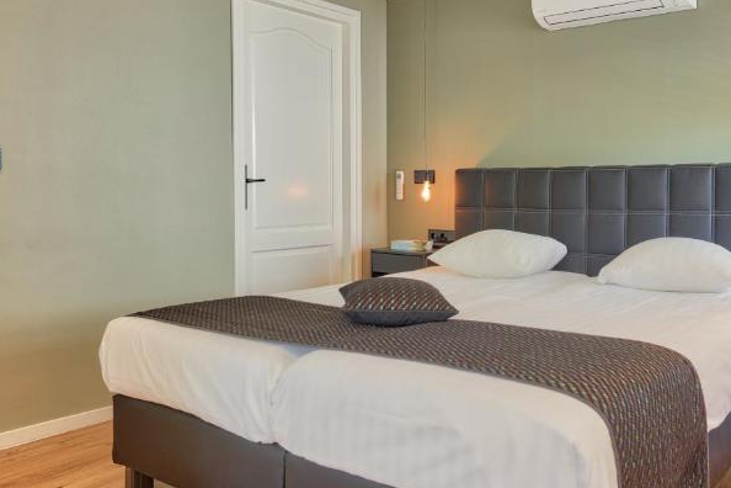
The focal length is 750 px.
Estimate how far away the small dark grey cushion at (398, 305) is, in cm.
240.4
